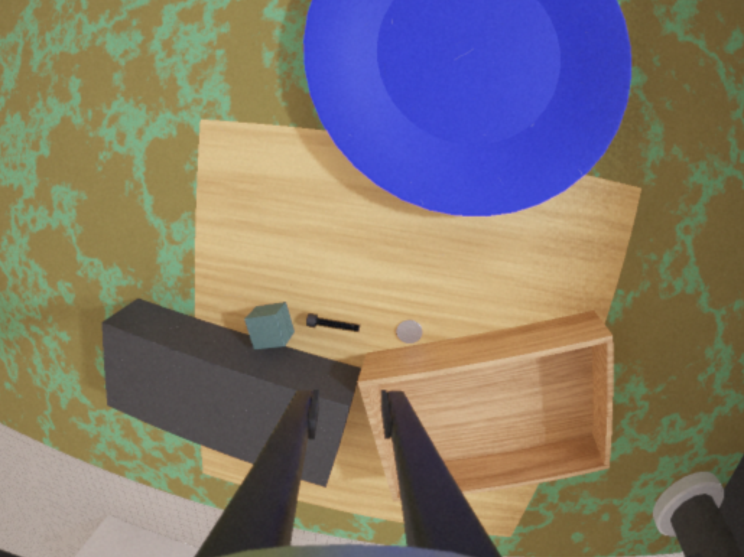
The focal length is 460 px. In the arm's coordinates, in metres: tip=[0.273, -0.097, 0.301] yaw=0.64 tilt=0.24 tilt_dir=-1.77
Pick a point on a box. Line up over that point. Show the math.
Box: at (220, 384)
Going straight down, the gripper lands at: (400, 237)
Gap right in the picture: about -0.138 m
Gap up in the picture: about -0.115 m
Picture right, in the arm's axes = (cos(yaw), sin(yaw)) = (cos(0.64), sin(0.64)) = (0.802, 0.597)
Picture up, in the arm's axes = (-sin(yaw), cos(yaw)) = (-0.597, 0.802)
Move = gap right * picture right + gap up * picture up = -0.138 * (0.802, 0.597) + (-0.115) * (-0.597, 0.802) = (-0.042, -0.175) m
Target = tip + move = (0.273, -0.097) + (-0.042, -0.175) = (0.231, -0.272) m
Distance to move = sqrt((-0.042)^2 + (-0.175)^2) = 0.180 m
Lined up before the move (within 0.02 m)? 0.180 >= 0.02, so no
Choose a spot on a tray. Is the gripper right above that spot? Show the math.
Tray: at (504, 401)
Going straight down, the gripper lands at: (400, 237)
Gap right in the picture: about 0.102 m
Gap up in the picture: about -0.146 m
Picture right, in the arm's axes = (cos(yaw), sin(yaw)) = (cos(0.64), sin(0.64)) = (0.802, 0.597)
Picture up, in the arm's axes = (-sin(yaw), cos(yaw)) = (-0.597, 0.802)
Move = gap right * picture right + gap up * picture up = 0.102 * (0.802, 0.597) + (-0.146) * (-0.597, 0.802) = (0.169, -0.056) m
Target = tip + move = (0.273, -0.097) + (0.169, -0.056) = (0.442, -0.153) m
Distance to move = sqrt(0.169^2 + (-0.056)^2) = 0.178 m
Lined up (within 0.02 m)? 0.178 >= 0.02, so no
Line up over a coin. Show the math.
Coin: at (409, 331)
Going straight down, the gripper lands at: (400, 237)
Gap right in the picture: about 0.011 m
Gap up in the picture: about -0.081 m
Picture right, in the arm's axes = (cos(yaw), sin(yaw)) = (cos(0.64), sin(0.64)) = (0.802, 0.597)
Picture up, in the arm's axes = (-sin(yaw), cos(yaw)) = (-0.597, 0.802)
Move = gap right * picture right + gap up * picture up = 0.011 * (0.802, 0.597) + (-0.081) * (-0.597, 0.802) = (0.057, -0.058) m
Target = tip + move = (0.273, -0.097) + (0.057, -0.058) = (0.330, -0.155) m
Distance to move = sqrt(0.057^2 + (-0.058)^2) = 0.081 m
Lined up before the move (within 0.02 m)? 0.081 >= 0.02, so no
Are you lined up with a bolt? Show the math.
Bolt: at (317, 321)
Going straight down, the gripper lands at: (400, 237)
Gap right in the picture: about -0.067 m
Gap up in the picture: about -0.073 m
Picture right, in the arm's axes = (cos(yaw), sin(yaw)) = (cos(0.64), sin(0.64)) = (0.802, 0.597)
Picture up, in the arm's axes = (-sin(yaw), cos(yaw)) = (-0.597, 0.802)
Move = gap right * picture right + gap up * picture up = -0.067 * (0.802, 0.597) + (-0.073) * (-0.597, 0.802) = (-0.010, -0.099) m
Target = tip + move = (0.273, -0.097) + (-0.010, -0.099) = (0.263, -0.196) m
Distance to move = sqrt((-0.010)^2 + (-0.099)^2) = 0.100 m
Lined up (within 0.02 m)? 0.100 >= 0.02, so no
